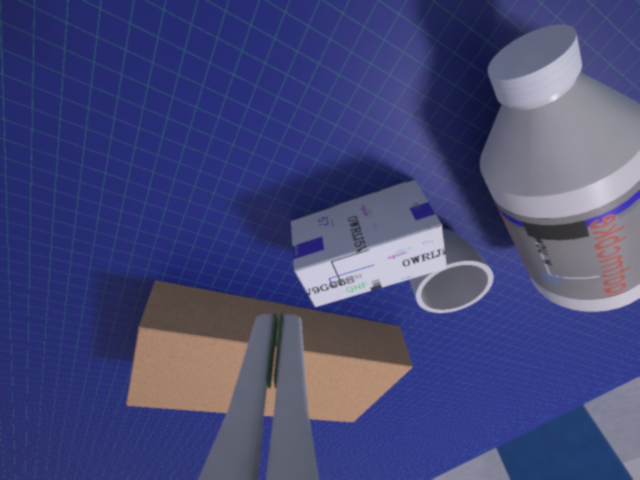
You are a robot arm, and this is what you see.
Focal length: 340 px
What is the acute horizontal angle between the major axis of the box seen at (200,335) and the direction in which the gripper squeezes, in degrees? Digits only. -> 22
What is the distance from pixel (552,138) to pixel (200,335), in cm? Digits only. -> 21.5
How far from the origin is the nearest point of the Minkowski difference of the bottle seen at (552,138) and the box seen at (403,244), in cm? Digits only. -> 2.9
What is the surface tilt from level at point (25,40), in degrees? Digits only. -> 0
